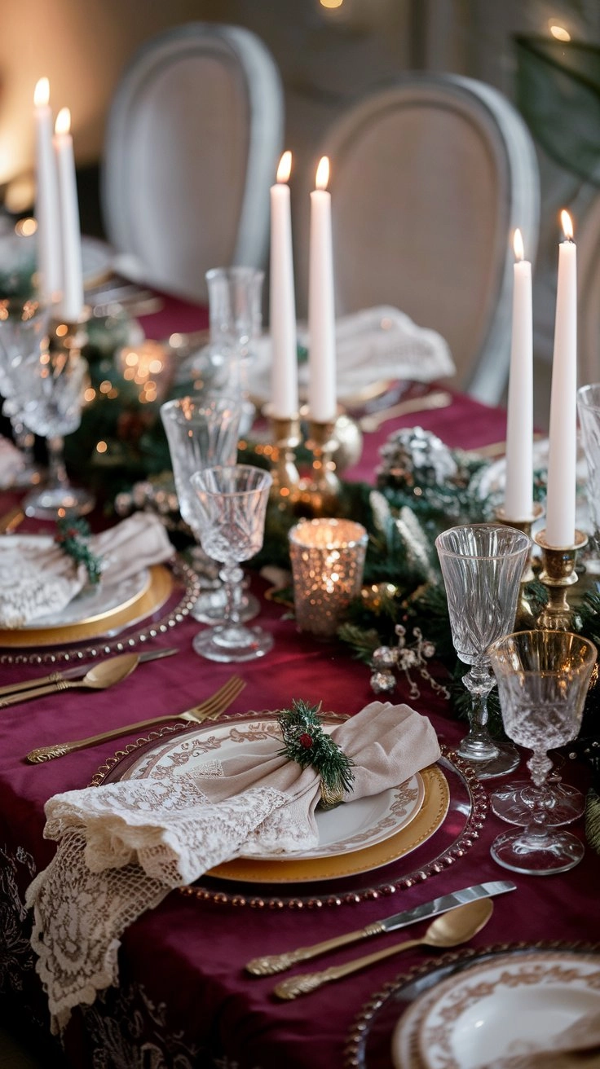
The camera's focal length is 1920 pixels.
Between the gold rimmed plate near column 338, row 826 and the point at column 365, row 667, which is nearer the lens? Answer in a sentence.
Out of the point at column 365, row 667 and the gold rimmed plate near column 338, row 826, closest to the camera is the gold rimmed plate near column 338, row 826.
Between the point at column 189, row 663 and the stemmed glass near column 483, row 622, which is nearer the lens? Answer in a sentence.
Out of the stemmed glass near column 483, row 622 and the point at column 189, row 663, closest to the camera is the stemmed glass near column 483, row 622.
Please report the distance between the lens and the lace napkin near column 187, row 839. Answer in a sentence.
Along the camera's viewing axis, the lace napkin near column 187, row 839 is 1.47 meters out.
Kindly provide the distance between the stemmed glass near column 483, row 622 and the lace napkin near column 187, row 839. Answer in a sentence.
The stemmed glass near column 483, row 622 and the lace napkin near column 187, row 839 are 0.33 meters apart.
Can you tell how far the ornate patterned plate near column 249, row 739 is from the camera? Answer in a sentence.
From the lens, the ornate patterned plate near column 249, row 739 is about 1.68 meters away.
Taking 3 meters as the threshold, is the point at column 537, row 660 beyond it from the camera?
no
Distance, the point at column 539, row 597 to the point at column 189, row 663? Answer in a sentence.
Between the point at column 539, row 597 and the point at column 189, row 663, the distance is 0.36 meters.
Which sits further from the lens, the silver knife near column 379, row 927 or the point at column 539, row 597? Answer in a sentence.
Between the point at column 539, row 597 and the silver knife near column 379, row 927, the object deeper in the scene is the point at column 539, row 597.
